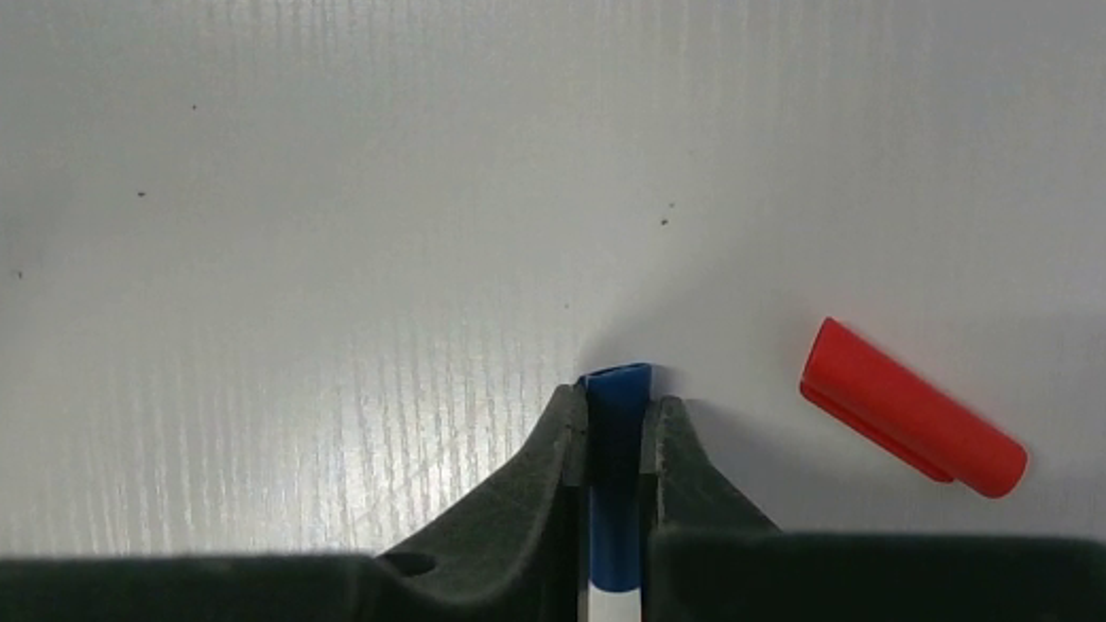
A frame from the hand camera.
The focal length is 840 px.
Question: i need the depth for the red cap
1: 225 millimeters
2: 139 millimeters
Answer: 2

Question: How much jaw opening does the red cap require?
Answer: 13 millimeters

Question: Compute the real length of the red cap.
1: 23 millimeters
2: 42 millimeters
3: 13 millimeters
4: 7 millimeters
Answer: 2

